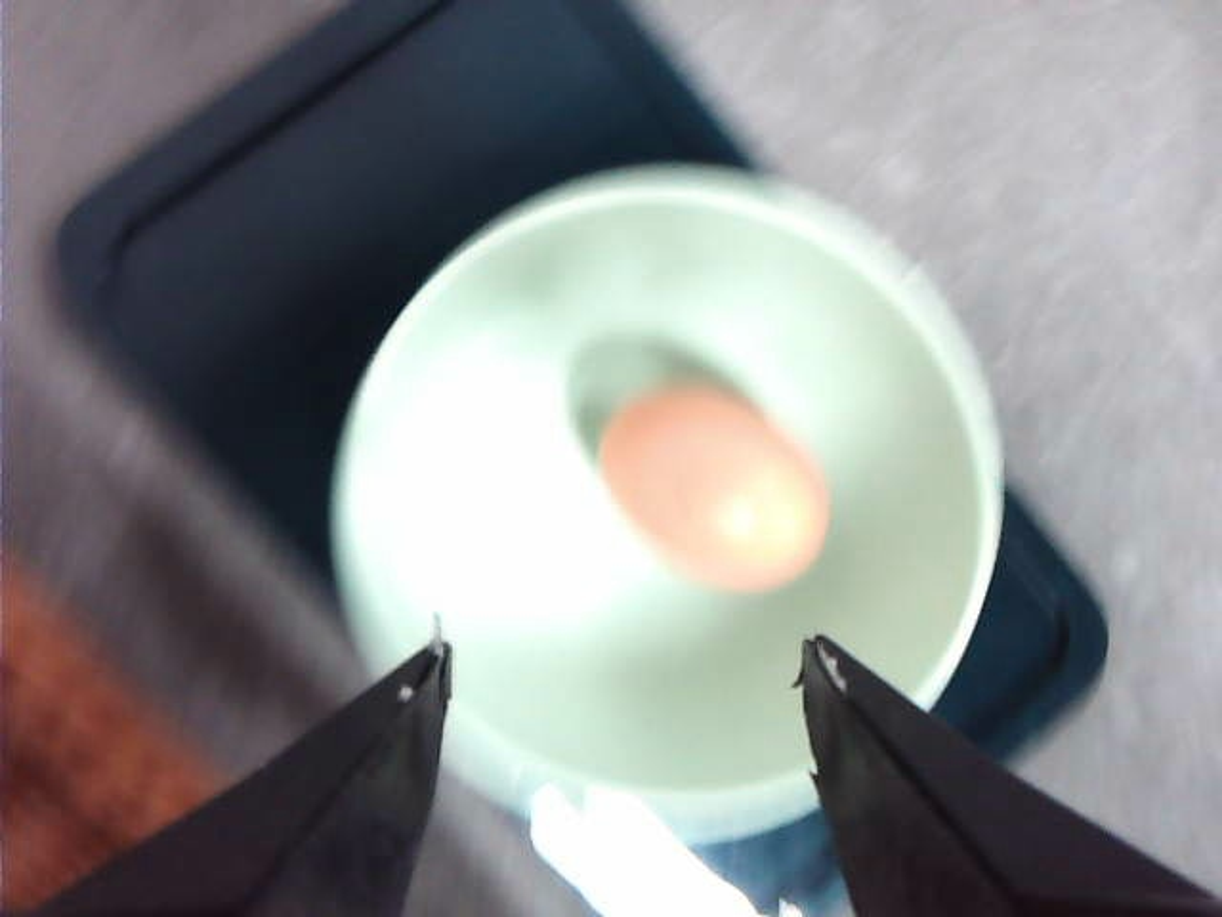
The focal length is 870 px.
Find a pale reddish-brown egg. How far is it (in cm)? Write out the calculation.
Position in the image: (722, 491)
Edge pixels: (623, 407), (806, 566)
Apparent span = √((806 − 623)² + (566 − 407)²) = 242 px
True span ≈ 6.0 cm
Depth = focal length × true span ÷ apparent span = 870 × 6.0 ÷ 242 = 21.6 cm
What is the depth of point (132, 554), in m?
0.214
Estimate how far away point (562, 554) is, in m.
0.229
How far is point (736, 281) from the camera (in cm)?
20.3
